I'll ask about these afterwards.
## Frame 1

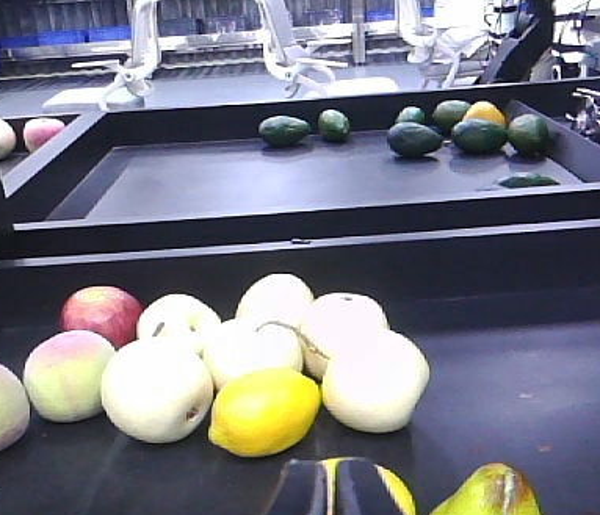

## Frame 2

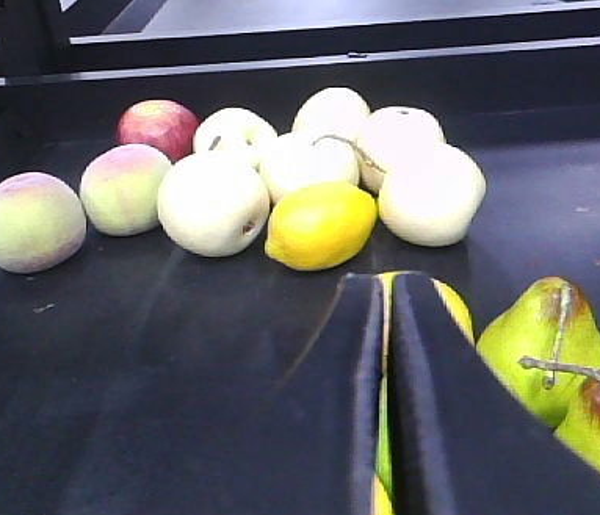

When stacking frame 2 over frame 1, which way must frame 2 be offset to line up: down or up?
Down
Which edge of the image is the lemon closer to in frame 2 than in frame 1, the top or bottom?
Top
